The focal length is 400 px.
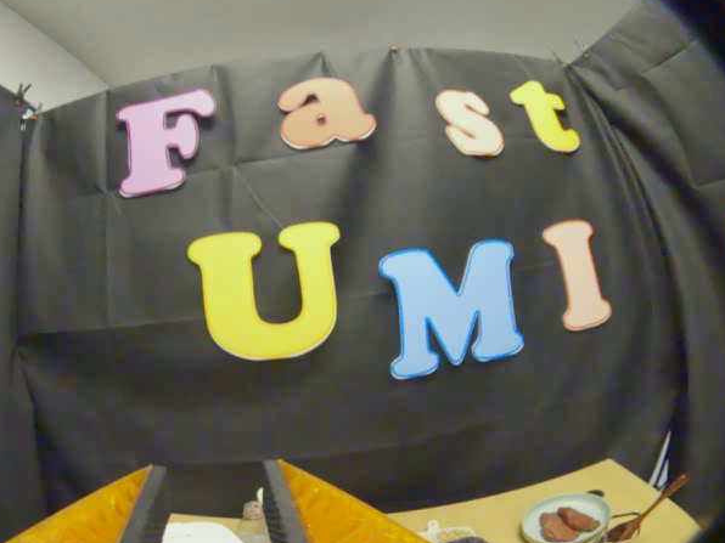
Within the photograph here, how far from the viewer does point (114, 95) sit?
963mm

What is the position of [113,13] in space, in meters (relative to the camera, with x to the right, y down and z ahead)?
(-1.364, -2.017, 1.639)

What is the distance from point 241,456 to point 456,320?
2.089ft

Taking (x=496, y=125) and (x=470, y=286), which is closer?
(x=470, y=286)

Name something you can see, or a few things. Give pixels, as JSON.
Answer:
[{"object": "wooden spoon", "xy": [646, 509]}]

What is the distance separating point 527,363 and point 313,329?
575 mm

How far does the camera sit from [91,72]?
6.963 feet

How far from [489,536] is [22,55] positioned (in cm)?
314.6

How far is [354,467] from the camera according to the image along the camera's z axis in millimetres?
860

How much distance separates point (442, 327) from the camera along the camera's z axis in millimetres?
912

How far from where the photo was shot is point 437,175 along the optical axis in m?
0.991

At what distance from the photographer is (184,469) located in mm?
780

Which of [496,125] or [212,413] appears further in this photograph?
[496,125]

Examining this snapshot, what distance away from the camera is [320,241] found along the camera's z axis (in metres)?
0.925

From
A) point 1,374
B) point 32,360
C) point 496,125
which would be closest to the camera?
point 1,374

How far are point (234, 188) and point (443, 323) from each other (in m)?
0.643

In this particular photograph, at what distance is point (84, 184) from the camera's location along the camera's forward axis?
885 mm

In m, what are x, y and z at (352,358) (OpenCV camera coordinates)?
(-0.017, 0.230, 0.897)
